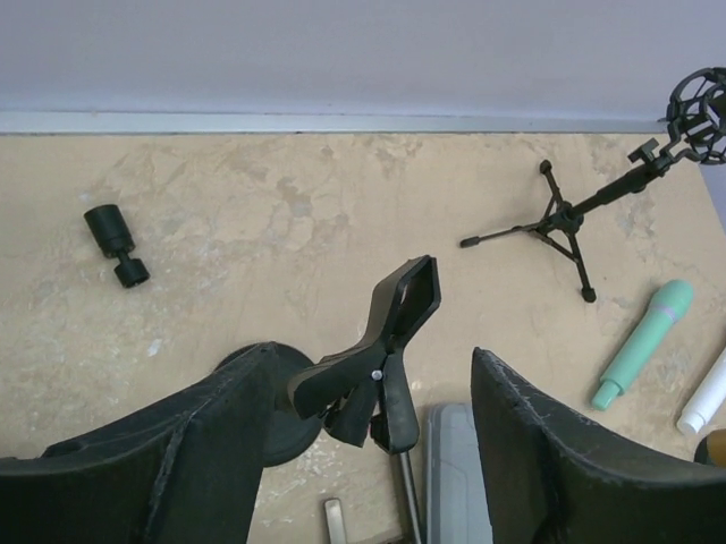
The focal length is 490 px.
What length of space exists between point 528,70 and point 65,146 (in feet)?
1.63

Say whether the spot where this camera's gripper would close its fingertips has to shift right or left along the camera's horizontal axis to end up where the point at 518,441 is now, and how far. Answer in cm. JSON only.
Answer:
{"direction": "right", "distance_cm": 2.6}

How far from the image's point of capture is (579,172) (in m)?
0.68

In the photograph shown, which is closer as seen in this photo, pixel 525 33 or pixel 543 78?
pixel 525 33

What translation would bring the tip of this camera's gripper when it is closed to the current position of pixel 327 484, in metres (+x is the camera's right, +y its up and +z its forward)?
(-0.036, -0.169, 0.298)

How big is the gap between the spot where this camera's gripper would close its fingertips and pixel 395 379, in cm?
4.0

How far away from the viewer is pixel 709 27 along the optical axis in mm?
558

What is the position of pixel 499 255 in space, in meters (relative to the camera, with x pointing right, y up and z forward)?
(0.169, 0.020, 0.587)

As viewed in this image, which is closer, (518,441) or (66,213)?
(518,441)

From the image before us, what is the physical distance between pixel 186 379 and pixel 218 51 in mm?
291

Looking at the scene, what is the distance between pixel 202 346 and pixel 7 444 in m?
0.15

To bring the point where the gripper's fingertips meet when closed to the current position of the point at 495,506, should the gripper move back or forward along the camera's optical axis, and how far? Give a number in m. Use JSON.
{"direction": "back", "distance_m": 0.038}

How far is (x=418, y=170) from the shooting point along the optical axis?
58.3cm

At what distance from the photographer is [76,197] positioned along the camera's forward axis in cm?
45.0

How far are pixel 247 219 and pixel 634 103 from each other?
2.009ft

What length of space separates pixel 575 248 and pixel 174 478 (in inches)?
22.75

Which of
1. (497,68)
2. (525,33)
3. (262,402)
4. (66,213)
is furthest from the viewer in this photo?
(497,68)

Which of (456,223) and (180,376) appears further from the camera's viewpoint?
(456,223)

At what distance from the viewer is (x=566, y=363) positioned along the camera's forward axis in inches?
22.63

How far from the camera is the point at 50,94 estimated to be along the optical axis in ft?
1.49

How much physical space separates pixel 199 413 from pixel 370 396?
0.320ft

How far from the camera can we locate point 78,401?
0.41m

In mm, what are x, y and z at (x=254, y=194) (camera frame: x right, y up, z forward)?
(-109, 79, 506)

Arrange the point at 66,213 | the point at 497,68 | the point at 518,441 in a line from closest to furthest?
the point at 518,441, the point at 66,213, the point at 497,68

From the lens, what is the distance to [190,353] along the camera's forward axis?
0.44 m

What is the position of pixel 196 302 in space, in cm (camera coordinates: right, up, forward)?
(-15.1, -2.8, 45.7)

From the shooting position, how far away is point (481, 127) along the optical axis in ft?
2.10
